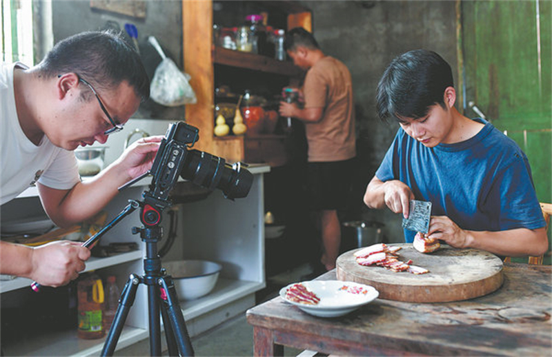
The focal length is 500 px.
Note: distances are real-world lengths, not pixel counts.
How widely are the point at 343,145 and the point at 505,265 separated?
241 centimetres

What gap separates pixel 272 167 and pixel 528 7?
2.27m

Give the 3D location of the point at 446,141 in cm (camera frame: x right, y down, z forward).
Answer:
(56, -12, 162)

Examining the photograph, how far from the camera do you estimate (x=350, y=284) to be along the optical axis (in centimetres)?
113

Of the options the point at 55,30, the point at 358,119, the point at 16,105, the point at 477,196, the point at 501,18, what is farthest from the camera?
the point at 358,119

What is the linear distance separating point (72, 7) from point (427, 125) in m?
2.16

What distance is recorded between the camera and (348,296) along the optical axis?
1.09 meters

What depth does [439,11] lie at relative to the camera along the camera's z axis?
166 inches

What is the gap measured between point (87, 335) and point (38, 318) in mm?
374

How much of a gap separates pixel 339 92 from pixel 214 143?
1075 mm

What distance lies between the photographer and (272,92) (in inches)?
167

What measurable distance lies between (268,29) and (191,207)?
1.50 metres

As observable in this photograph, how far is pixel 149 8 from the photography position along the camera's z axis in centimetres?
320

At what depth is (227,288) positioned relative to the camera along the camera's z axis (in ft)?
10.2

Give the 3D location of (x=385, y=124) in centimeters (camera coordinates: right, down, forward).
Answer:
(98, -48, 443)

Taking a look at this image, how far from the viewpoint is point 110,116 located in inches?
50.1

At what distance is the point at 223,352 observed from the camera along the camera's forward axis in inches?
101

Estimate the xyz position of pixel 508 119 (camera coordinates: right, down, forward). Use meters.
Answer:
(1.83, -0.46, 3.90)

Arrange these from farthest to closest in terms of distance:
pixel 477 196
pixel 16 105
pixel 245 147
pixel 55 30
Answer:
pixel 245 147 → pixel 55 30 → pixel 477 196 → pixel 16 105

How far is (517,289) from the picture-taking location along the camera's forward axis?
117 centimetres

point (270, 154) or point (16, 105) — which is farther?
point (270, 154)

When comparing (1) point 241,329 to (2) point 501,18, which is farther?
(2) point 501,18

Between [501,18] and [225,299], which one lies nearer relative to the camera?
[225,299]
